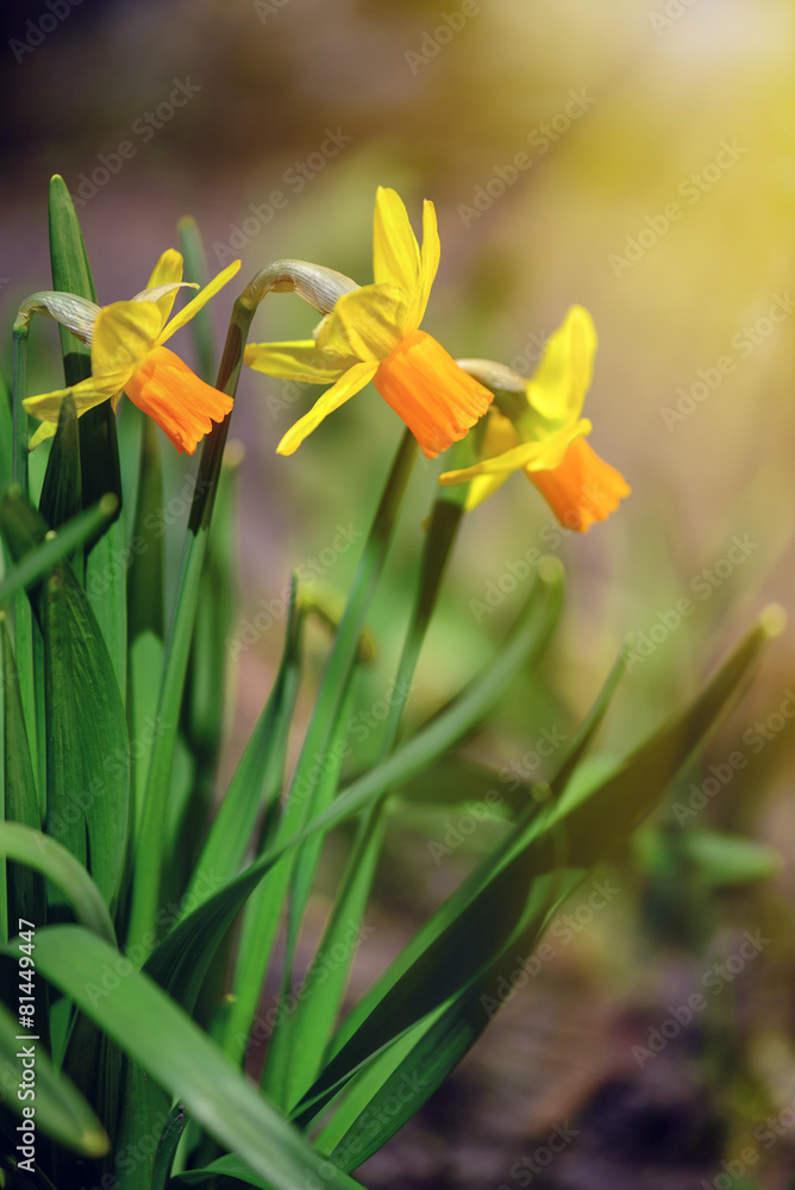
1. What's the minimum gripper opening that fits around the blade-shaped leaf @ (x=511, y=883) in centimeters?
About 1.7 cm
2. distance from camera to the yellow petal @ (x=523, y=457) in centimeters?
About 18.9 cm
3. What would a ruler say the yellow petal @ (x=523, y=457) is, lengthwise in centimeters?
About 3.5 cm
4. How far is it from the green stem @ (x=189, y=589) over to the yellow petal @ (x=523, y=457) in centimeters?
About 8.1 cm
